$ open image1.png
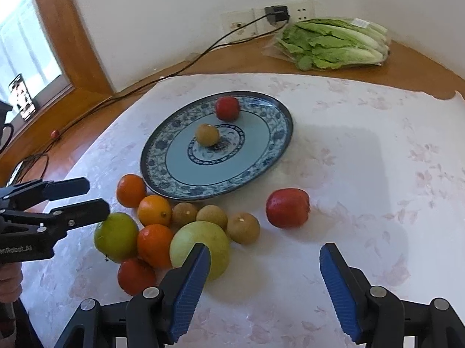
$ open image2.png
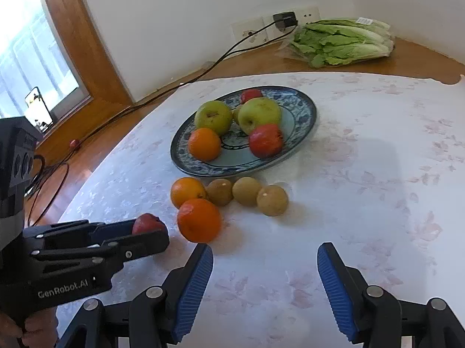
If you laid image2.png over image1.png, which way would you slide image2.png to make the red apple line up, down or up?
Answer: Down
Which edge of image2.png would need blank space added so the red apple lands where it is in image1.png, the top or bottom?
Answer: Top
